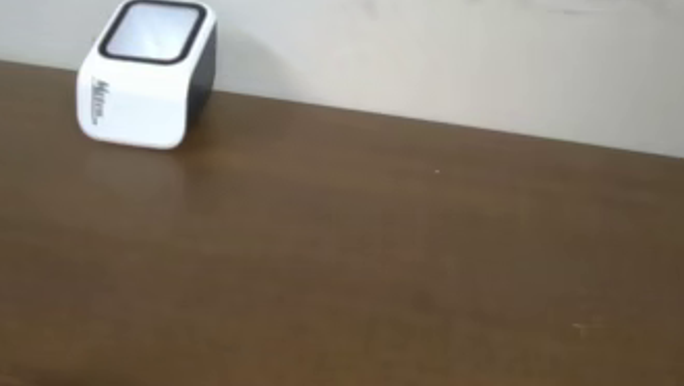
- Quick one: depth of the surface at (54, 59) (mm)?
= 662
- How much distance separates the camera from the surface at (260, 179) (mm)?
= 508
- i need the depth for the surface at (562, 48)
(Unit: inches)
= 22.9
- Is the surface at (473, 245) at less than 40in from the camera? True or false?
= true
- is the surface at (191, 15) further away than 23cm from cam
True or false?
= true
